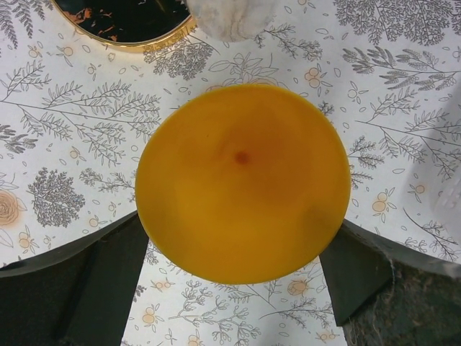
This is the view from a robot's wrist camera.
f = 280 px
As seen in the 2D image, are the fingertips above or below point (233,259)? above
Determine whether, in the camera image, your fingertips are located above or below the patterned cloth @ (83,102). below
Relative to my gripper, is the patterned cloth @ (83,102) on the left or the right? left
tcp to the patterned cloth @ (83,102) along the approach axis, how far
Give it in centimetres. 14.5 centimeters
